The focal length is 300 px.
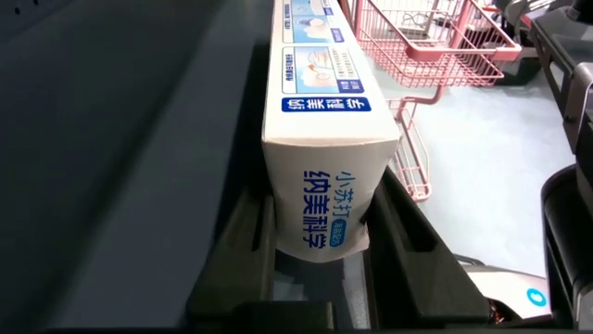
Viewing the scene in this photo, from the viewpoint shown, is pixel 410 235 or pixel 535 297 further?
pixel 535 297

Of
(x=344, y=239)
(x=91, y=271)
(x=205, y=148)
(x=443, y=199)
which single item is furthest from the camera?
(x=443, y=199)

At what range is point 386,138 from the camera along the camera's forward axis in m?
0.08

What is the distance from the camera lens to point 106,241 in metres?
0.15

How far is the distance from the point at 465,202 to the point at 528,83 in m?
1.38

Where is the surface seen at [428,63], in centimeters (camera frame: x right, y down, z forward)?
(33.0, -28.3, 77.9)

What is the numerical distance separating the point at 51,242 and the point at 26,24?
10.06 inches

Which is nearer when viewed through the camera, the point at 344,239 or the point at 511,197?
the point at 344,239

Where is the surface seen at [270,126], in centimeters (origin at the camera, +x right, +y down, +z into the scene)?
(-0.9, -1.3, 8.7)

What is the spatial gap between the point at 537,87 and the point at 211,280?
8.808ft

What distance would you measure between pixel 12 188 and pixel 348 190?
0.605ft

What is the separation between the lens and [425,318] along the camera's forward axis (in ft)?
0.21

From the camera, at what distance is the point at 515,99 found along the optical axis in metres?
1.94

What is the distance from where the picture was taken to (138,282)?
13.6 cm

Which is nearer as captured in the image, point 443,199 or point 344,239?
point 344,239

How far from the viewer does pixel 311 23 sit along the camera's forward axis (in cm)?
14.5

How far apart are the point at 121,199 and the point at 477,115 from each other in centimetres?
199.0

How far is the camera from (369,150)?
84mm

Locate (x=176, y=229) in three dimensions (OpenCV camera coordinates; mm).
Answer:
(-64, 29, 156)

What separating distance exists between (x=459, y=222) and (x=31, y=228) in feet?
4.46

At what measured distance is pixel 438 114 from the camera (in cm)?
170.6

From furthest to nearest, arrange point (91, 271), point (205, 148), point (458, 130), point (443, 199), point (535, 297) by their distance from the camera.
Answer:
point (458, 130)
point (443, 199)
point (535, 297)
point (205, 148)
point (91, 271)

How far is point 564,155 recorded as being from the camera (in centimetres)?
163.1
